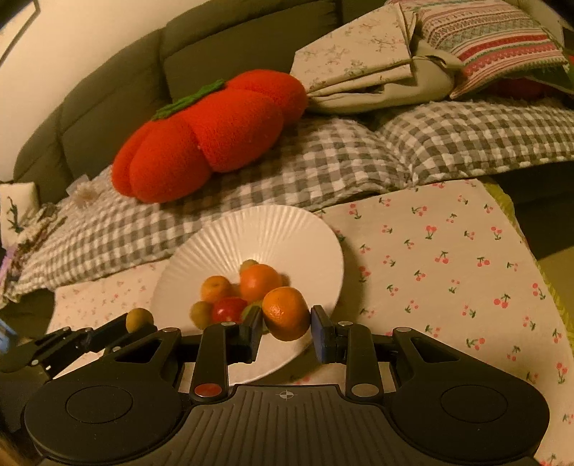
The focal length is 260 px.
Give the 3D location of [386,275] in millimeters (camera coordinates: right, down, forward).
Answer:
(96, 27, 248)

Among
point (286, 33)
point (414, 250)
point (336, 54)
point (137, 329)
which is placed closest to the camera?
point (137, 329)

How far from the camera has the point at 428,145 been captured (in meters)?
0.30

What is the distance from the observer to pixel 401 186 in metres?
0.31

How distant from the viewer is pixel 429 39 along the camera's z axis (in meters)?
0.34

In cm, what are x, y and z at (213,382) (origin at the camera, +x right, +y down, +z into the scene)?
(-1.9, 3.4, 6.0)

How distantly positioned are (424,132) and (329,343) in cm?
35.1

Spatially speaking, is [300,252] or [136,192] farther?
[136,192]

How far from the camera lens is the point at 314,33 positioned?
0.56 metres

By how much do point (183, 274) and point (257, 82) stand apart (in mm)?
293

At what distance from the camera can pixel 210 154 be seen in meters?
0.32

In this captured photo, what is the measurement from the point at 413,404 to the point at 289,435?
0.03m

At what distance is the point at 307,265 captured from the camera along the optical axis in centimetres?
25.9

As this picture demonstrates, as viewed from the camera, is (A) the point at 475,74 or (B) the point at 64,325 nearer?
(A) the point at 475,74

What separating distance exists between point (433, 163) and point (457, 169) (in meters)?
0.04

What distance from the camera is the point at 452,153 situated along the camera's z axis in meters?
0.29

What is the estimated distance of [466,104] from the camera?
0.33 m

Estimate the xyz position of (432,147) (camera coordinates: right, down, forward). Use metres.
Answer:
(0.190, -0.131, 0.297)

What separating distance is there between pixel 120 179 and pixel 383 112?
0.48 meters

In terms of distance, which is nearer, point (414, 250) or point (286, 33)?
point (414, 250)

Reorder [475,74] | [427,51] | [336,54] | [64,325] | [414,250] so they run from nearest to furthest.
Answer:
[414,250] < [475,74] < [427,51] < [64,325] < [336,54]

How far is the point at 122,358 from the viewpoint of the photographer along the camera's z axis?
2.59 inches

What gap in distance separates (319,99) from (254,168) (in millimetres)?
202
